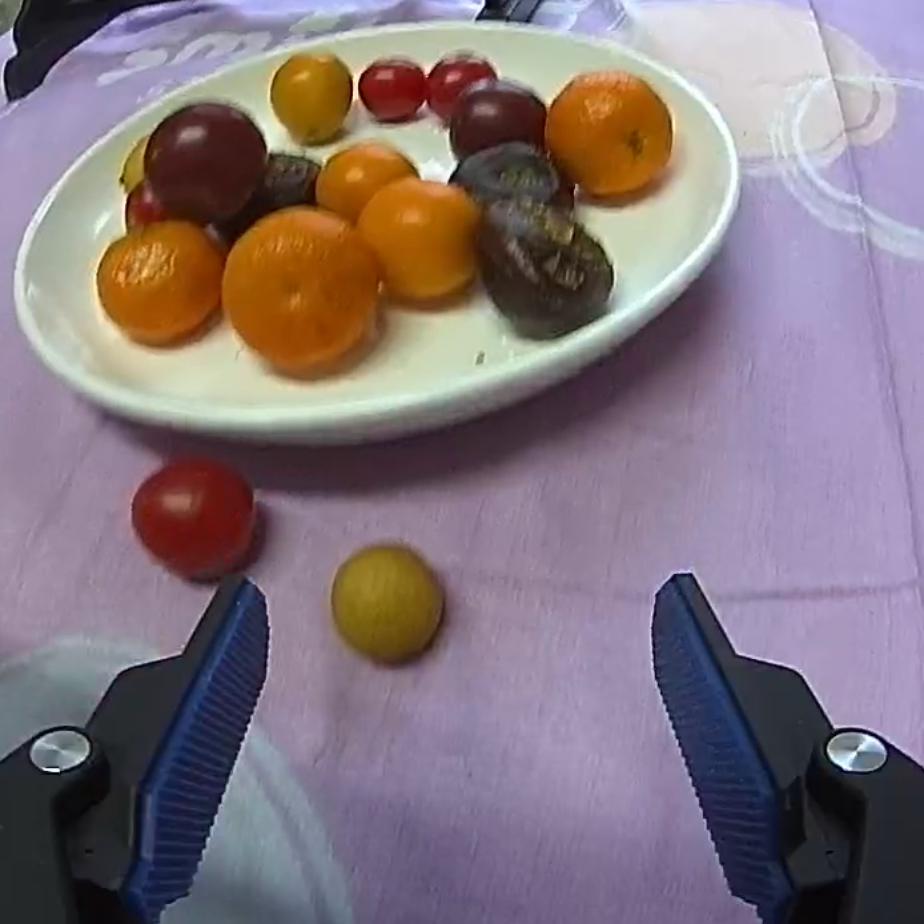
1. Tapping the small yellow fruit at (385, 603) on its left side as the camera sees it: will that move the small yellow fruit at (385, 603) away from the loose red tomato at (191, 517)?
yes
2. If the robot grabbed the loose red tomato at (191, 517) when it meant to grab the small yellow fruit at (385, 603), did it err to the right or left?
left
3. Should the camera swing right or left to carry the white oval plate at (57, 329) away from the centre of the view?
right
